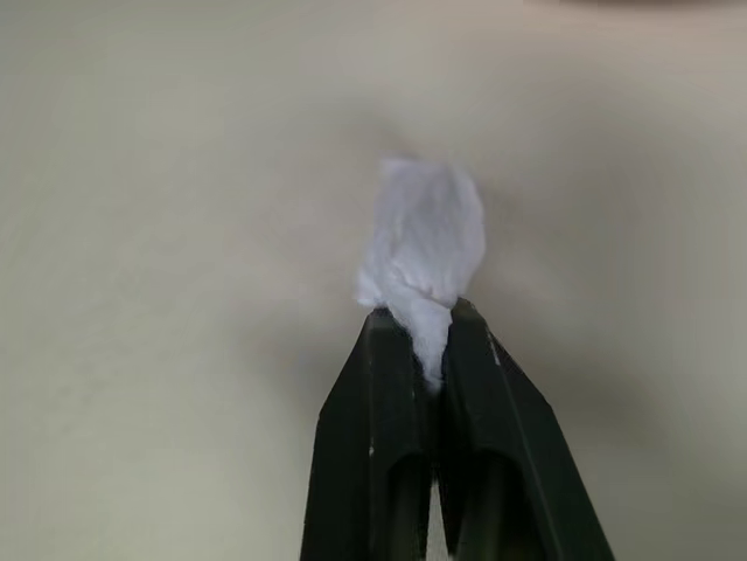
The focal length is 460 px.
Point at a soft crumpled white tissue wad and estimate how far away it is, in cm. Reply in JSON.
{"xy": [423, 251], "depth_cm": 8.4}
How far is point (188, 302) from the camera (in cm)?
11.1
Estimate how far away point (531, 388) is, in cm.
6.5
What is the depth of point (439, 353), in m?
0.071
